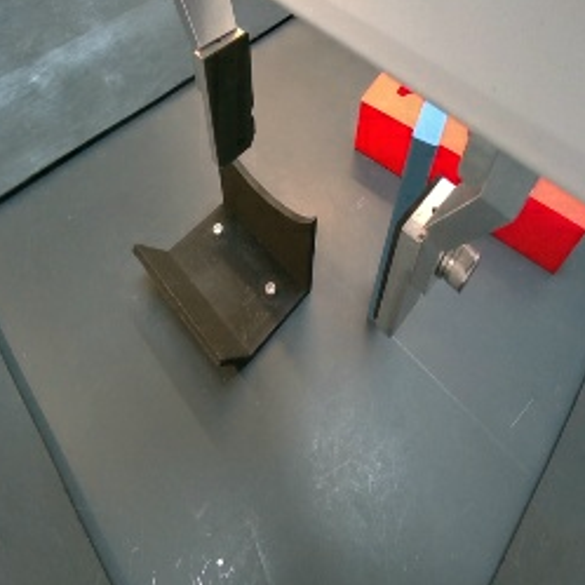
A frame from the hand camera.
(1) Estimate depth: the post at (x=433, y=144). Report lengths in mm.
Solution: 208 mm
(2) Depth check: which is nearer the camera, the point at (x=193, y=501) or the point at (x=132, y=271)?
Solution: the point at (x=193, y=501)
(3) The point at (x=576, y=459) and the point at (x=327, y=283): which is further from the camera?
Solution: the point at (x=327, y=283)
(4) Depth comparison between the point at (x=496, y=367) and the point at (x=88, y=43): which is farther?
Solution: the point at (x=88, y=43)
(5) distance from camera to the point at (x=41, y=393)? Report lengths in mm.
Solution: 296 mm
